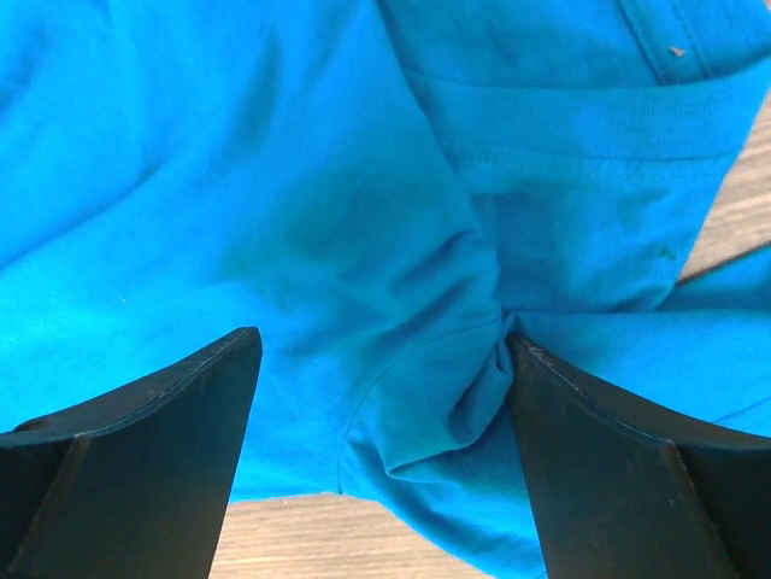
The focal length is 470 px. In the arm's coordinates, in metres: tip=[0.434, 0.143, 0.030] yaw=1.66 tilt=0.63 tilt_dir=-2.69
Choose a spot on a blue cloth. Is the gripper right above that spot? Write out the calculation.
Blue cloth: at (392, 186)
Spot straight below the gripper: (381, 340)
Error right in the image ~ 0.003 m
Error up in the image ~ 0.050 m
Image right, in the arm's axes = (cos(yaw), sin(yaw)) = (cos(1.66), sin(1.66)) = (-0.089, 0.996)
Image up, in the arm's axes = (-sin(yaw), cos(yaw)) = (-0.996, -0.089)
Move = error right * image right + error up * image up = 0.003 * (-0.089, 0.996) + 0.050 * (-0.996, -0.089) = (-0.050, -0.001) m
Goal = tip + move = (0.434, 0.143) + (-0.050, -0.001) = (0.384, 0.142) m
Length of the move = sqrt((-0.050)**2 + (-0.001)**2) = 0.050 m
Lined up (within 0.02 m)? 0.050 >= 0.02, so no
